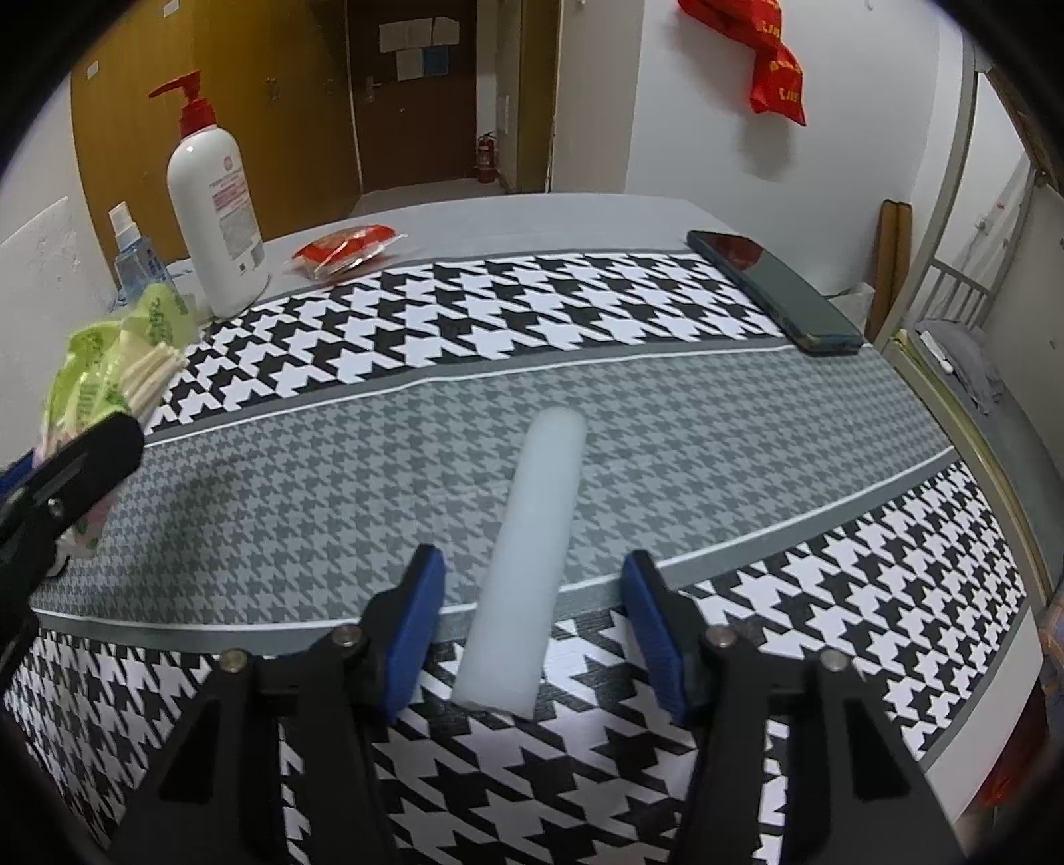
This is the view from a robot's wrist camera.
Query: When shrinking the frame from the right edge only, which survives the crop longest, the dark phone or the white foam tube? Format: JSON
Result: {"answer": "the white foam tube"}
Query: To make the white foam tube as far from the camera as the dark phone, which way would the white foam tube need to move, away from the camera or toward the camera? Format: JSON
Result: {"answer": "away from the camera"}
Query: From the camera's perspective, is 'to the left of the dark phone' a wrong description of where the white foam tube is? Format: JSON
Result: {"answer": "no"}
Query: Relative to the dark phone, does the white foam tube belong to the foreground or the background of the shot? Format: JSON
Result: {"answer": "the foreground"}
